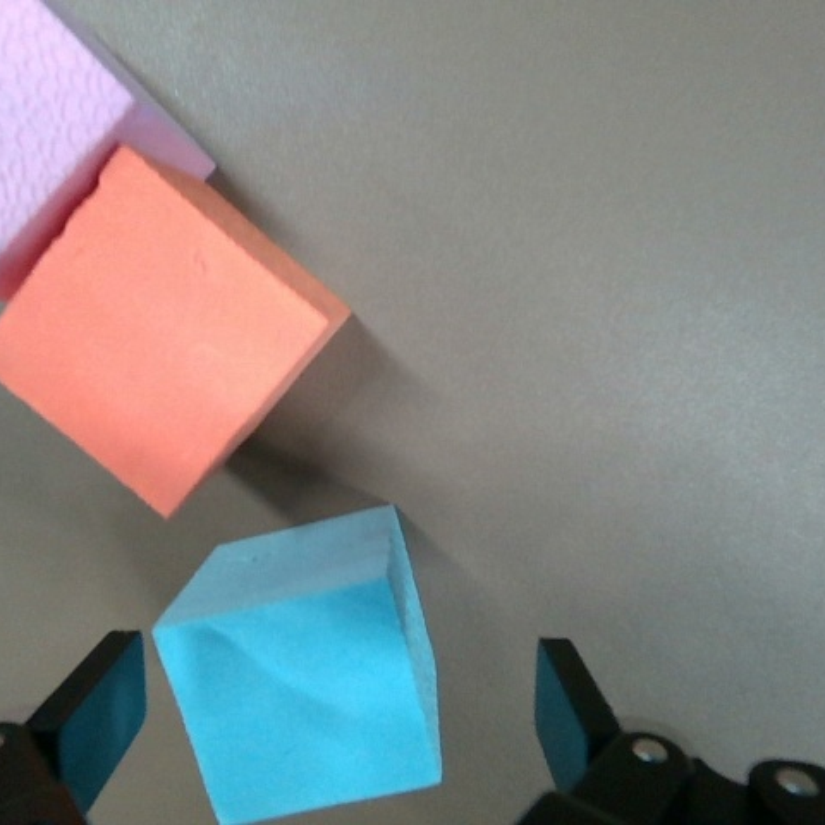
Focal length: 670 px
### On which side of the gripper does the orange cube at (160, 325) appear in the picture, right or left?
left

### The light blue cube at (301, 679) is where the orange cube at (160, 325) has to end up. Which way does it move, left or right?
right

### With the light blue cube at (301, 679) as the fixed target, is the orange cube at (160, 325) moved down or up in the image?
down

